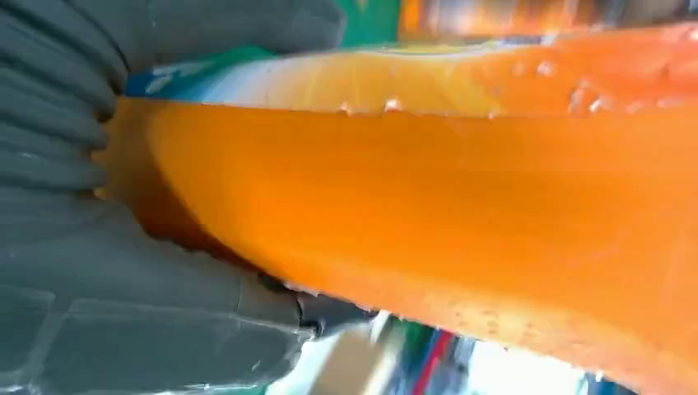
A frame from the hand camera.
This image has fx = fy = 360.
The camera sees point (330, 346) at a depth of 846 millimetres.
